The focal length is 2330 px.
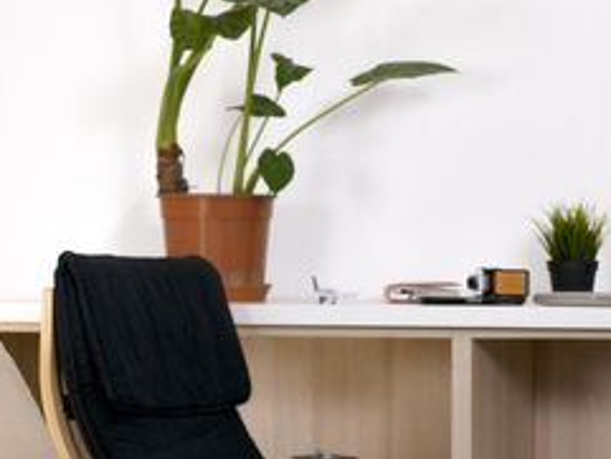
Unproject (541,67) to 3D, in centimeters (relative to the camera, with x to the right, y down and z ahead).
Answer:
(42, -29, 421)

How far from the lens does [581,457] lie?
4.26 m

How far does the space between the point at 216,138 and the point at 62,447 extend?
1.12 m

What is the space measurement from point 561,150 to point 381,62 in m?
0.37

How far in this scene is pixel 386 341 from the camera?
4.35m

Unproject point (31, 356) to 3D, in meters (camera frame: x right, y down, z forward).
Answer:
(-0.52, 0.24, 4.36)

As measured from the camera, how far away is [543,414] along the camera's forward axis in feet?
14.1

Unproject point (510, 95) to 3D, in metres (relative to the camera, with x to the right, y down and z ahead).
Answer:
(0.37, -0.24, 4.23)

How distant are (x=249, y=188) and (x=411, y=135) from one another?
0.34 m

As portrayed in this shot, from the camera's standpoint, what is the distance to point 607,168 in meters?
4.18

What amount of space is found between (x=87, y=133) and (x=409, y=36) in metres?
0.65

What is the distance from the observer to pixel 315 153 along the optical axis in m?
4.31

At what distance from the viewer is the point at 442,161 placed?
4.25m

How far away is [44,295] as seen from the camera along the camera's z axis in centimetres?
357

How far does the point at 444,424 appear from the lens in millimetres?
4305

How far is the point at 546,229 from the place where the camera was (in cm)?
420

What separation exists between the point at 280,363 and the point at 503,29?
29.6 inches

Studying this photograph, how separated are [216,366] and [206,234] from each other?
483mm
